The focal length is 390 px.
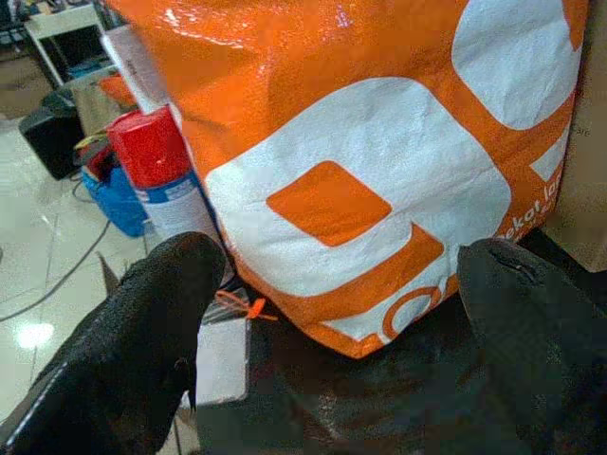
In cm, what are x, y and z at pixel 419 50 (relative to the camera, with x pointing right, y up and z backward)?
(6.0, 9.4, -19.8)

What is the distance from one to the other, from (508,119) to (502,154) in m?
0.024

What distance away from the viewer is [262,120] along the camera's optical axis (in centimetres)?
20.5

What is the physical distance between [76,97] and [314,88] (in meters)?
1.522

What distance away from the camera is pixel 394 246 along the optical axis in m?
0.260

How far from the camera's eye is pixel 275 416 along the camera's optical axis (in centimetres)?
30.6

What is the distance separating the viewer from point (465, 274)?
0.096 meters

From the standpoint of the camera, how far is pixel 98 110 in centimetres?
134.5

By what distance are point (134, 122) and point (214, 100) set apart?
0.123m

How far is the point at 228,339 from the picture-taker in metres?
0.362

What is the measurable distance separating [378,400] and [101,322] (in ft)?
0.910

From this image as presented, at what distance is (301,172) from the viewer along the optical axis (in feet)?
0.726

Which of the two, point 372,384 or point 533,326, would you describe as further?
point 372,384

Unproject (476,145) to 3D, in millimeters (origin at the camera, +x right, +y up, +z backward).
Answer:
(109, 54, -243)

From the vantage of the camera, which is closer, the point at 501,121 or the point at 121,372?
the point at 121,372

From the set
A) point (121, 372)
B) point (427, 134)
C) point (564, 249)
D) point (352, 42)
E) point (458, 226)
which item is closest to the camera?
point (121, 372)

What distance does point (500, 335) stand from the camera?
0.257 feet

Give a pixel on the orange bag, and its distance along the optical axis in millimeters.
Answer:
(380, 180), 232 millimeters
